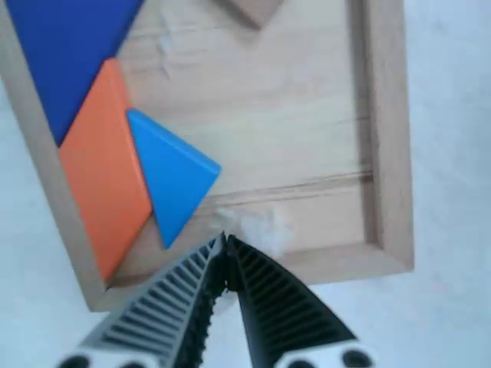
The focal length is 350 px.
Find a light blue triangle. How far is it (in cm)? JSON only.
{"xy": [173, 172], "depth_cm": 11.0}
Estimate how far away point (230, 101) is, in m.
0.109
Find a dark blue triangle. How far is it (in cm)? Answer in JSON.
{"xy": [73, 46], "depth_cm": 9.9}
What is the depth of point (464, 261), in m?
0.127
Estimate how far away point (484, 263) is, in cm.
12.7
